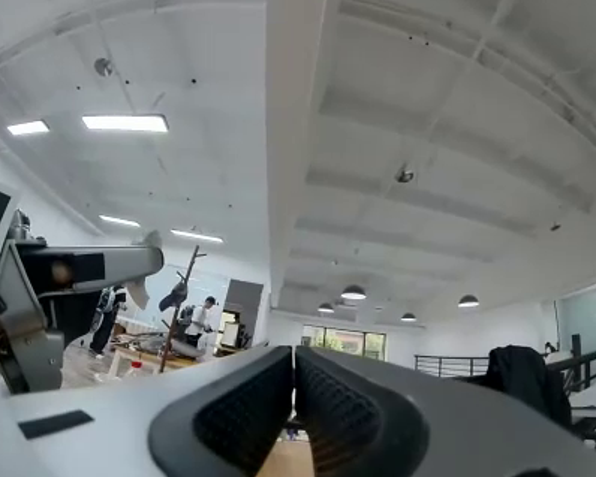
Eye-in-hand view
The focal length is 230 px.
depth at point [381, 97] (m) = 2.27
depth reading for point [246, 105] (m) = 2.66
point [165, 154] z-depth (m) = 3.67
sensor-to-point [336, 33] distance (m) = 1.71
closer: point [441, 234] or point [183, 88] = point [183, 88]
point [226, 100] range from camera (m) = 2.62
direct distance point [246, 105]–point [381, 97] (m) = 1.67
